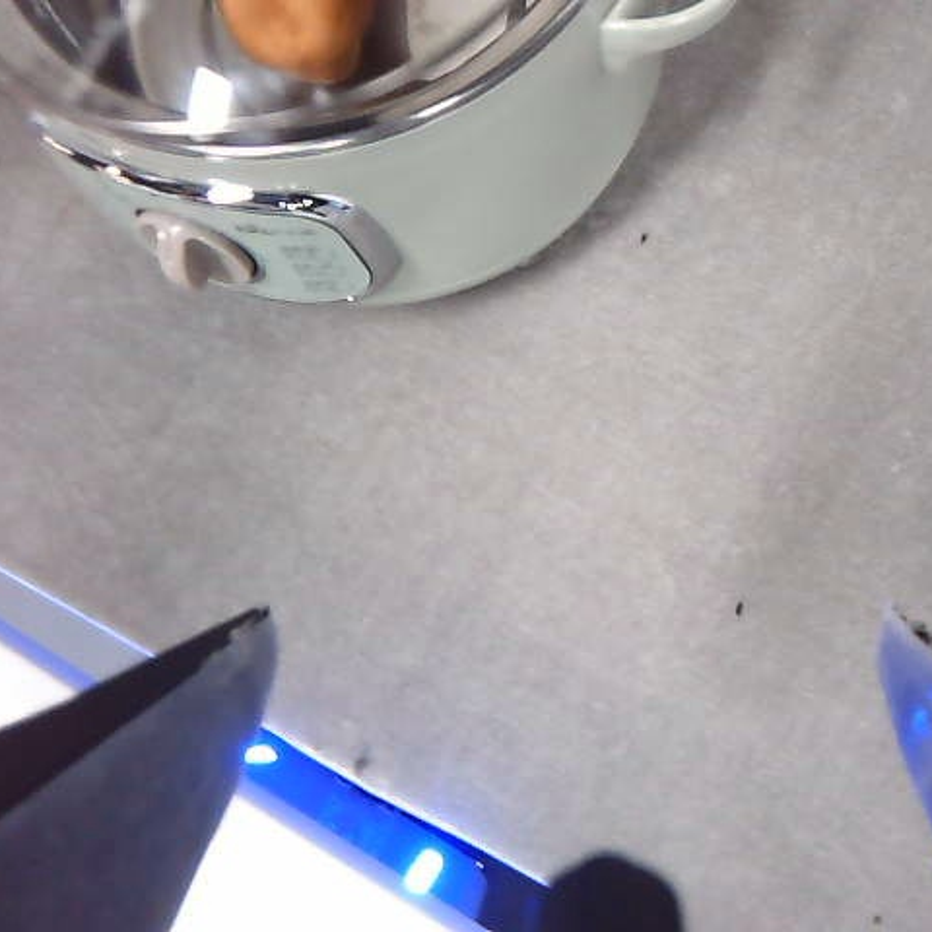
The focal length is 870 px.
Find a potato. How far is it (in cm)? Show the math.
Pixel: (299, 30)
Endpoints: (239, 42), (364, 42)
Apparent span = 364 − 239 = 125 px
Physical span ≈ 4.3 cm
Depth = focal length × physical span / apparent span = 870 × 4.3 / 125 = 29.9 cm
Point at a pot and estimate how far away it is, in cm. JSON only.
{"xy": [486, 195], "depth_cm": 30.3}
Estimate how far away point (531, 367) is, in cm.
38.5
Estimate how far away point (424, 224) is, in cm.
30.2
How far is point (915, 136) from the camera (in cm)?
39.8
